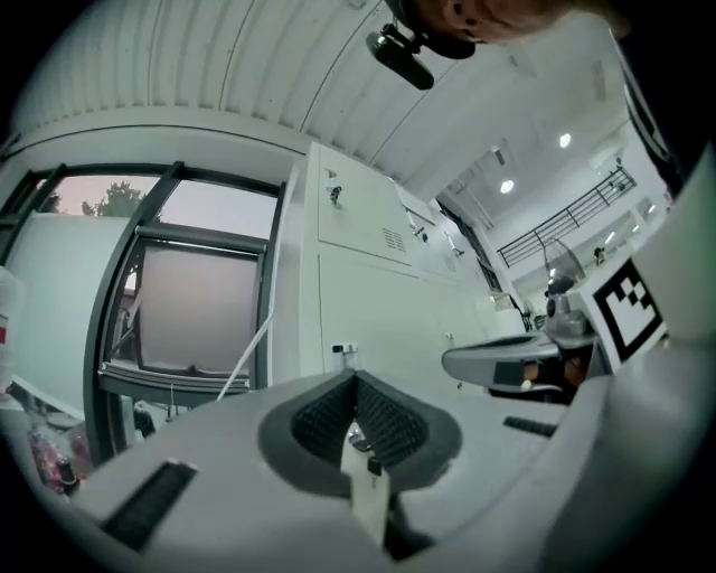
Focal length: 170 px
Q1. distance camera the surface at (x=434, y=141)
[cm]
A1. 125.9 centimeters or so.

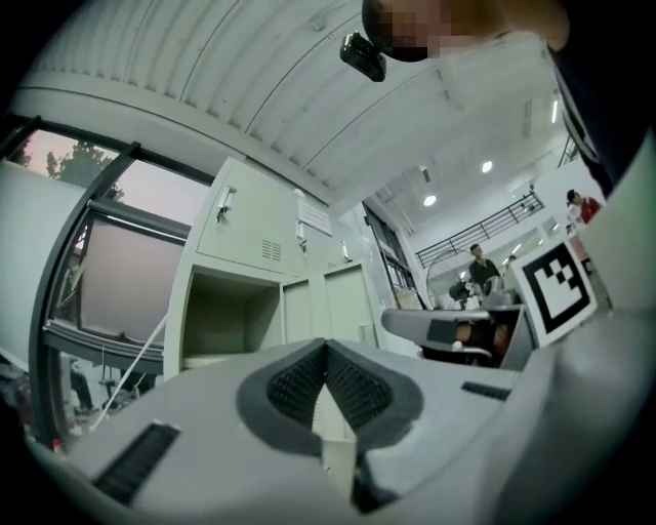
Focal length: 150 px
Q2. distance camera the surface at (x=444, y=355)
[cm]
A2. 12.5 centimeters or so.

